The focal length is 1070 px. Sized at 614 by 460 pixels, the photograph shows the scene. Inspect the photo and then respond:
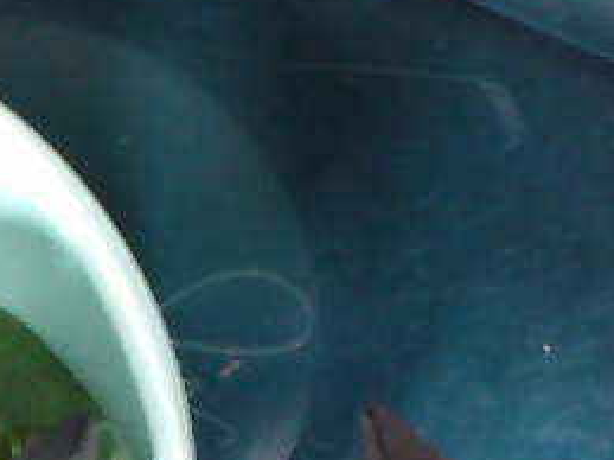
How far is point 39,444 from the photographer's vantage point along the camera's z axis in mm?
111

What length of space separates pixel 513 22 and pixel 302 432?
6.6 centimetres

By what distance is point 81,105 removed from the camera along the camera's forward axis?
15.5cm

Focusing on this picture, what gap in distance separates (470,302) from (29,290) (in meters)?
0.06

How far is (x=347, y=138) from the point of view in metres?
0.15

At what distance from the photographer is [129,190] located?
0.512ft

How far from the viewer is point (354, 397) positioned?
15.7cm

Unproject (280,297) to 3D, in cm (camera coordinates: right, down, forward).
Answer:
(-0.4, 1.0, 15.6)

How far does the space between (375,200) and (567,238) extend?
0.03 m

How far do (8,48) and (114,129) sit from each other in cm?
2.0

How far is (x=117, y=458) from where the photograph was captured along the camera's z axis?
0.439ft

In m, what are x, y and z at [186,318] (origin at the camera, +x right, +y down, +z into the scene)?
(-0.018, 0.013, 0.158)

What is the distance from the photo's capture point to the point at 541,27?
0.481 ft

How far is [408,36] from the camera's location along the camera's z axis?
0.15 meters

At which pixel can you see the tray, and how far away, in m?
[510,219], 0.152 m
